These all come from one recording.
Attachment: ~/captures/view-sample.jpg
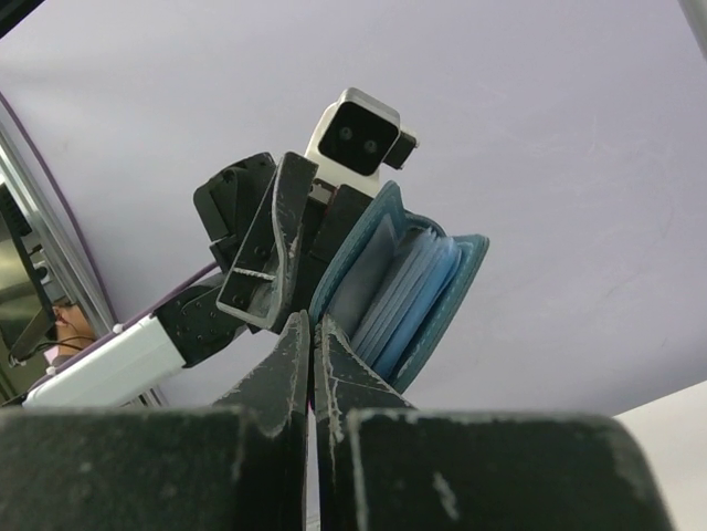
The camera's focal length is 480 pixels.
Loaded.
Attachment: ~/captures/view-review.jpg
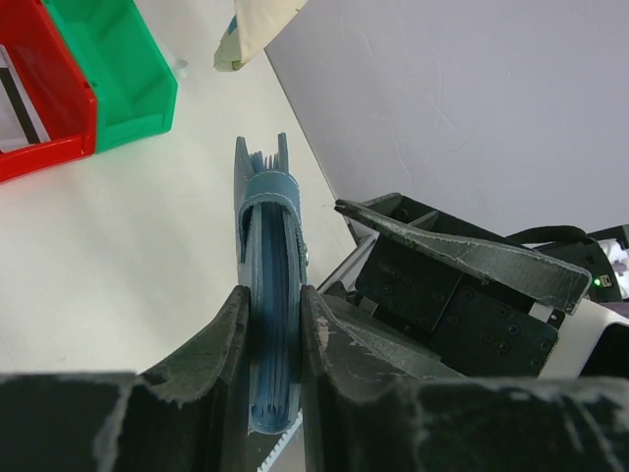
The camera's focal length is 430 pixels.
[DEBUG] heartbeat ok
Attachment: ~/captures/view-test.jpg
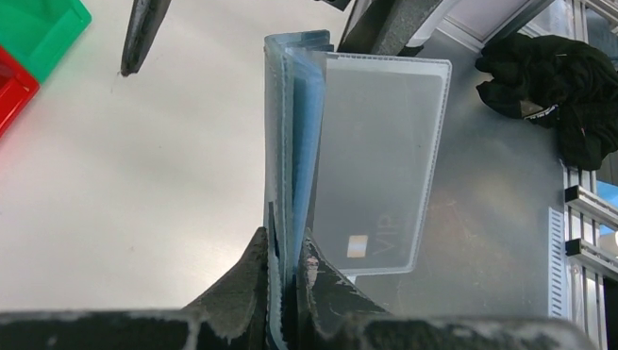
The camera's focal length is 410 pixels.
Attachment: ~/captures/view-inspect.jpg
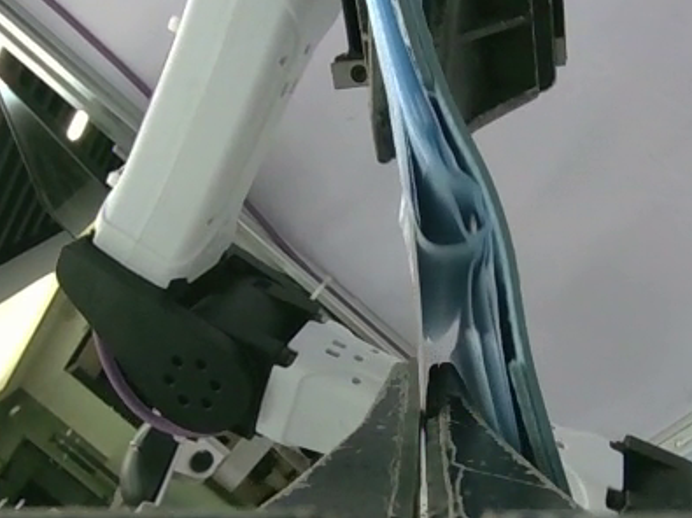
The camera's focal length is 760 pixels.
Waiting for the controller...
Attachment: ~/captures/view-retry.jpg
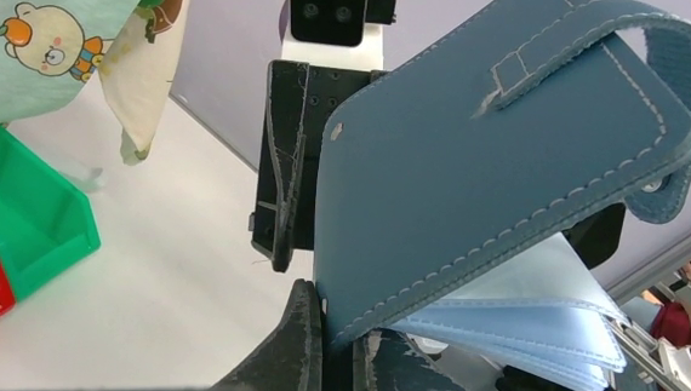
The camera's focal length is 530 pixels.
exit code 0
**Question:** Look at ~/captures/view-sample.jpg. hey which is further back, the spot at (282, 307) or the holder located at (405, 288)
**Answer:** The spot at (282, 307)

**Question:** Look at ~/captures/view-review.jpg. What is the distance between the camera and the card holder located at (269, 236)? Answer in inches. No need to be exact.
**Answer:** ~5 inches

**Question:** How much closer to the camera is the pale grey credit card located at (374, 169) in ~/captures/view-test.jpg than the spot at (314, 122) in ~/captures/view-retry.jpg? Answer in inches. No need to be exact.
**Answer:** 5 inches

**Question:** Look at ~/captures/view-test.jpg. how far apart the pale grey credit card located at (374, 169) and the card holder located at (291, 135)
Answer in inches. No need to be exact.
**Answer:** ~3 inches

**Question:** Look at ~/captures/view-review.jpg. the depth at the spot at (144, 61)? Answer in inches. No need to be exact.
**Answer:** ~20 inches

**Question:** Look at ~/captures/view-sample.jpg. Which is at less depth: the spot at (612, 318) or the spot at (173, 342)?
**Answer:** The spot at (173, 342)

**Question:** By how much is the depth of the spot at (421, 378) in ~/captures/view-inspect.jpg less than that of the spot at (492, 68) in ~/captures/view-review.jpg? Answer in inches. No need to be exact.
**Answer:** 25 inches

